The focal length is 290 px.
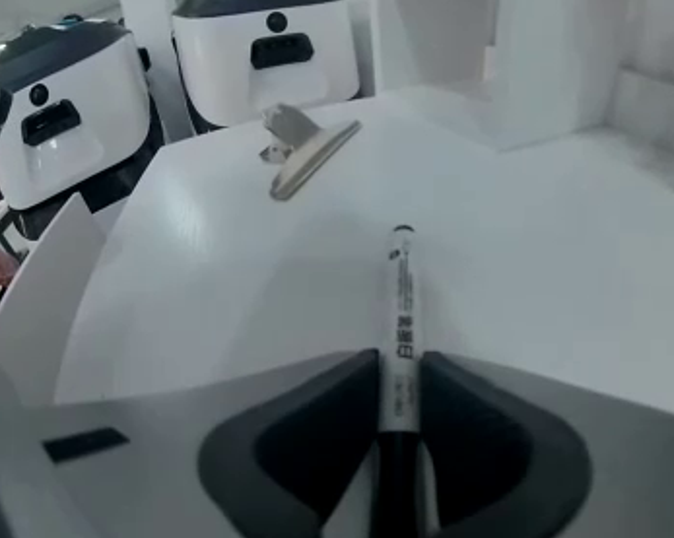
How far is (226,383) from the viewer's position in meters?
0.145

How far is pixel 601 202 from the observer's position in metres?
0.163

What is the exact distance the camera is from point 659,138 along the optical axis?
198 mm

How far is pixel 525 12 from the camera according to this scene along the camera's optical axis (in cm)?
14.6

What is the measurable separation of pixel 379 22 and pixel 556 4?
27.7 centimetres

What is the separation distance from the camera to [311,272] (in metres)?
0.174

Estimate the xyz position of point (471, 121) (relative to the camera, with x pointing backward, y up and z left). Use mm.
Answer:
(-301, 179, -160)

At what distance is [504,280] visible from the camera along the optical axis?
0.464 ft

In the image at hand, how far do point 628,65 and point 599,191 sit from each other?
248mm

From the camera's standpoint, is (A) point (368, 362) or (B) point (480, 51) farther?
(B) point (480, 51)

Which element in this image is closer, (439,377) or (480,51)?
(439,377)

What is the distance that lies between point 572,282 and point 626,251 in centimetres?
5.6

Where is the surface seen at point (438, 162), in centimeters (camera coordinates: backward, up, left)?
(-24.2, 9.6, -9.0)

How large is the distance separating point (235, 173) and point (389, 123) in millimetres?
192

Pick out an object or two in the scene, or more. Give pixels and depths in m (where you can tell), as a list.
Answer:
- metal binder clip [300, 150]: 0.267 m
- black-and-white marker [399, 290]

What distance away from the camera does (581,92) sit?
0.214 meters

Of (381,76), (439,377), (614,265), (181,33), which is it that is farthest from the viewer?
(181,33)

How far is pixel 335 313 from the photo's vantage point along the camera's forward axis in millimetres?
151
